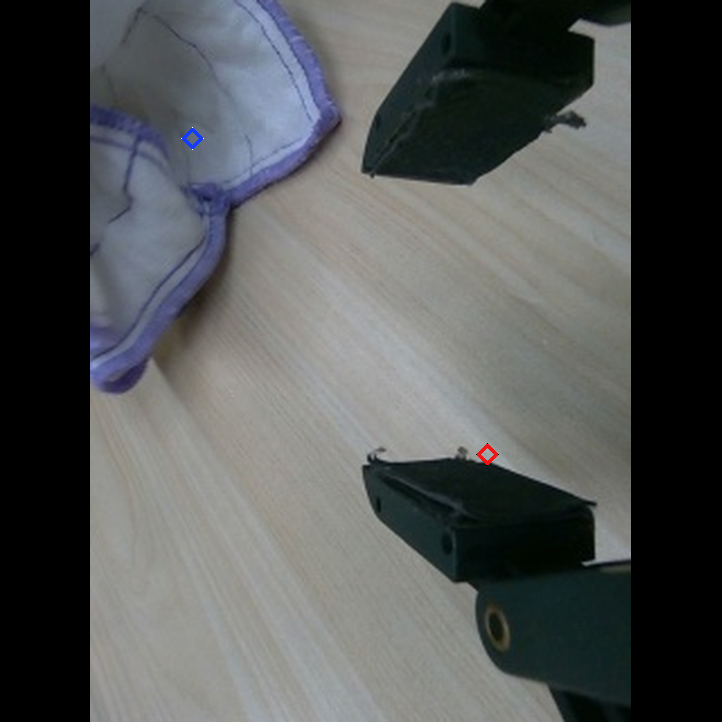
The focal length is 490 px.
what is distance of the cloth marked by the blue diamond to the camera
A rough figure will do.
Around 0.20 m.
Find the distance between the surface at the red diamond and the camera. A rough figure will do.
Around 0.13 m.
